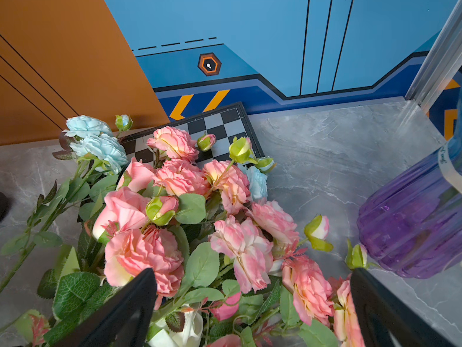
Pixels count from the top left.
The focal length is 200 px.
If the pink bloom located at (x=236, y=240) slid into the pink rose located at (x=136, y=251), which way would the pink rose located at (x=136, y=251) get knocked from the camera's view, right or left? left
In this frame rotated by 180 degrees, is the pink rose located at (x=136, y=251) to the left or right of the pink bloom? right
